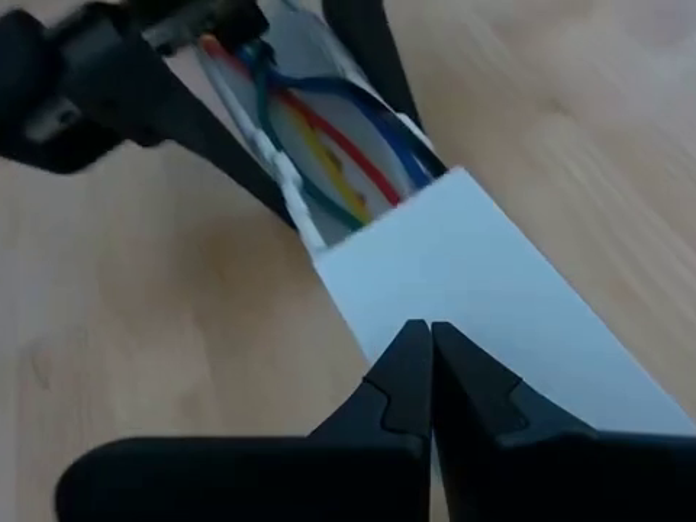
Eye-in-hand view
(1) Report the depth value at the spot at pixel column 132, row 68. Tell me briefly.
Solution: It's 15.3cm away.
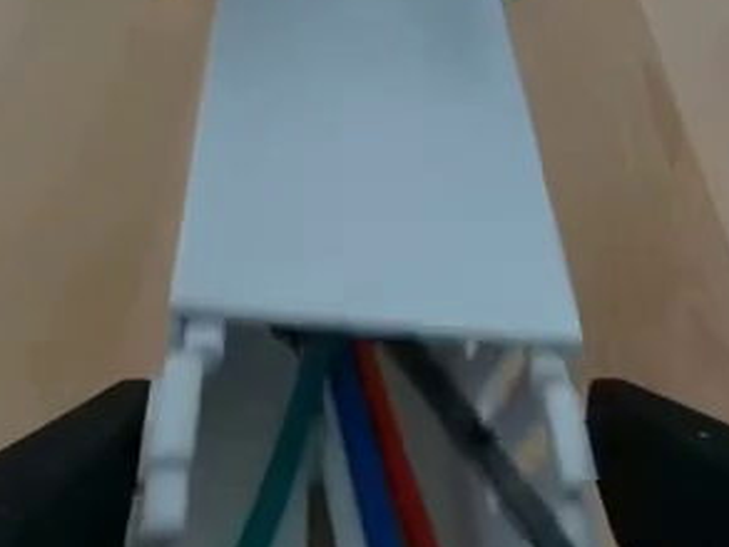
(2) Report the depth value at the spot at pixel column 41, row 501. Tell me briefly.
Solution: It's 6.9cm away.
